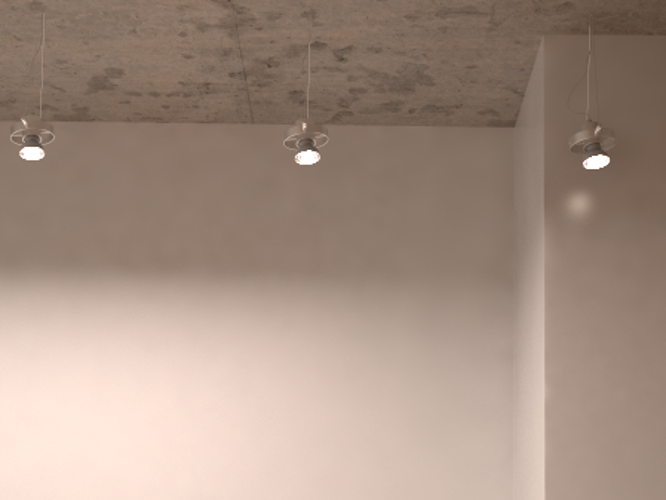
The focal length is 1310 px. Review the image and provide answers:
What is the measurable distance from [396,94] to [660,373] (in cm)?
136

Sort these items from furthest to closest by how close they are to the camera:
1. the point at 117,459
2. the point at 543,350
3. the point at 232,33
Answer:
the point at 117,459
the point at 232,33
the point at 543,350

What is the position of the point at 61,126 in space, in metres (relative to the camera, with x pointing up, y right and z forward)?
(0.46, -1.01, 4.83)

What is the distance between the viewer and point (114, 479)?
4.43 m

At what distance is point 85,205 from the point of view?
4736 mm

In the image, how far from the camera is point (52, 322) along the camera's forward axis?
4605 millimetres

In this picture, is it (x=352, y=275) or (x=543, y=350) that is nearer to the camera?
(x=543, y=350)

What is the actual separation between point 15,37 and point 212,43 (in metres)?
0.64

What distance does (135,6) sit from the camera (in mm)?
3991

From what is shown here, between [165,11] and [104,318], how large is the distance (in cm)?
117

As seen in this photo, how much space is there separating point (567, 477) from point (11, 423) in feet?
6.39

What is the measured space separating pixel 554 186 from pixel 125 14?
4.58 feet

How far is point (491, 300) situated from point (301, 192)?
2.54ft

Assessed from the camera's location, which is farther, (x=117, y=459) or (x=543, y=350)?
(x=117, y=459)

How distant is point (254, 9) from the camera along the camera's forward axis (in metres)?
4.00

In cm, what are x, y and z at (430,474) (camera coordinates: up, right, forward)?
(-76, 33, 443)

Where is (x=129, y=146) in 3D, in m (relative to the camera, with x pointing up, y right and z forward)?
(0.38, -0.75, 4.81)

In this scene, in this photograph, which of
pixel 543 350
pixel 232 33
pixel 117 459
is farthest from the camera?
pixel 117 459

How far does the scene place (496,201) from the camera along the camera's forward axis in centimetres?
472

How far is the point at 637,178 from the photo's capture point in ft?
13.1

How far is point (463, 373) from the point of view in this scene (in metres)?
4.53

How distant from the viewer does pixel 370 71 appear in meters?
4.39

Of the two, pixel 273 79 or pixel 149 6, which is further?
pixel 273 79
